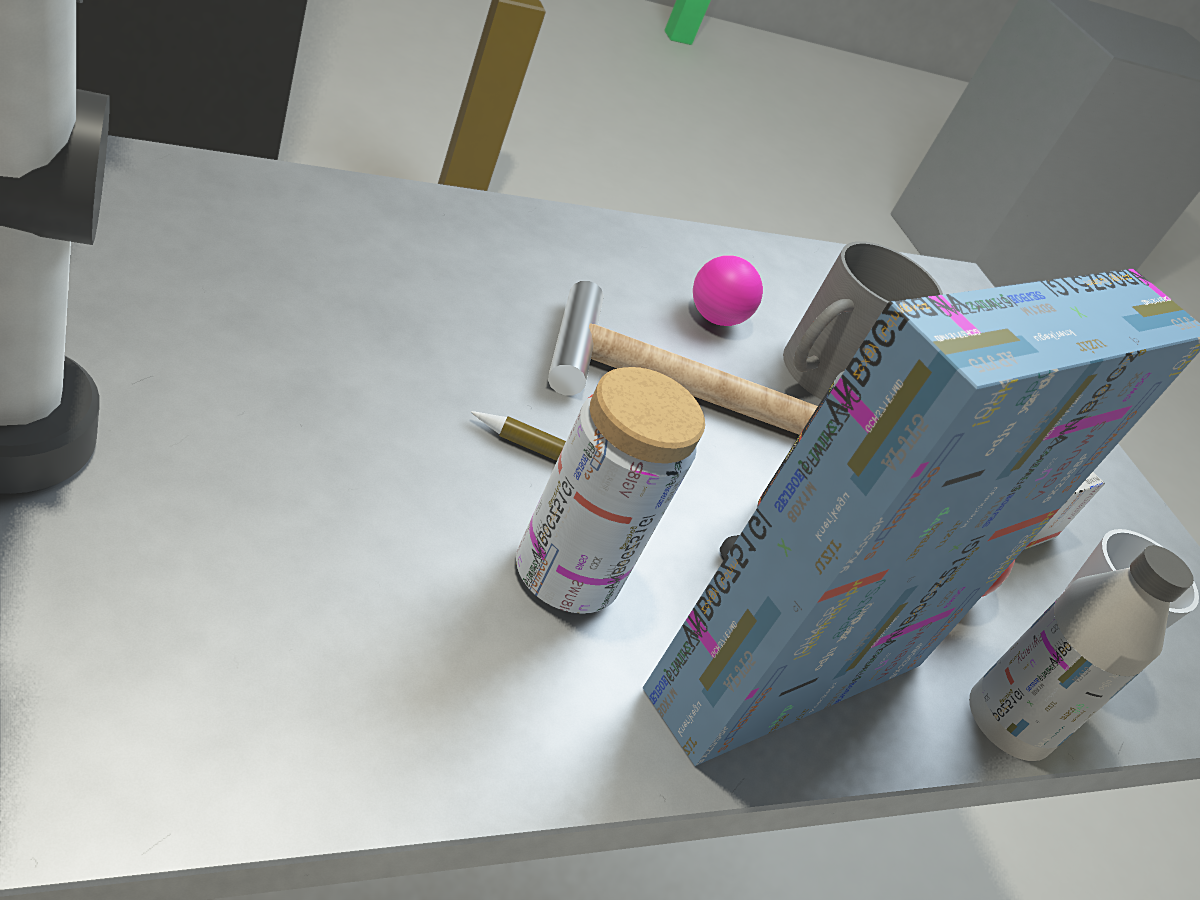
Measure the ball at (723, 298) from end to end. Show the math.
Real span ≈ 5.4 cm
Edge pixels: (712, 321), (743, 259)
Span in pixels = √((743 − 712)² + (321 − 259)²) = 69 px
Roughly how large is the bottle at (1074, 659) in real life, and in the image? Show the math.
Real span ≈ 16.0 cm
Edge pixels: (992, 742), (1177, 557)
Span in pixels = √((1177 − 992)² + (742 − 557)²) = 262 px
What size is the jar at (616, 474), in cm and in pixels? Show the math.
Real span ≈ 14.8 cm
Edge pixels: (551, 605), (666, 376)
Span in pixels = √((666 − 551)² + (605 − 376)²) = 256 px
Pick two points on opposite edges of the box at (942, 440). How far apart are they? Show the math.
Real span ≈ 31.8 cm
Edge pixels: (677, 738), (1091, 274)
Span in pixels = √((1091 − 677)² + (738 − 274)²) = 622 px
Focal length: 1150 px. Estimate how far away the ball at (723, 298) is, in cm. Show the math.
Depth = focal length × real span ÷ span in pixels = 1150 × 5.4 ÷ 69 = 90.0 cm
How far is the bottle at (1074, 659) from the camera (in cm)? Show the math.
Depth = focal length × real span ÷ span in pixels = 1150 × 16.0 ÷ 262 = 70.2 cm
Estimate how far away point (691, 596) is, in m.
0.712
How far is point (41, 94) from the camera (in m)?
0.441
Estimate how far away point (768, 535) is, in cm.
54.7
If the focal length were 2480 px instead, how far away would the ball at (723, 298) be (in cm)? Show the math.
Depth = focal length × real span ÷ span in pixels = 2480 × 5.4 ÷ 69 = 194.1 cm
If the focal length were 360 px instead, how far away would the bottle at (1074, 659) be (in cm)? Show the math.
Depth = focal length × real span ÷ span in pixels = 360 × 16.0 ÷ 262 = 22.0 cm
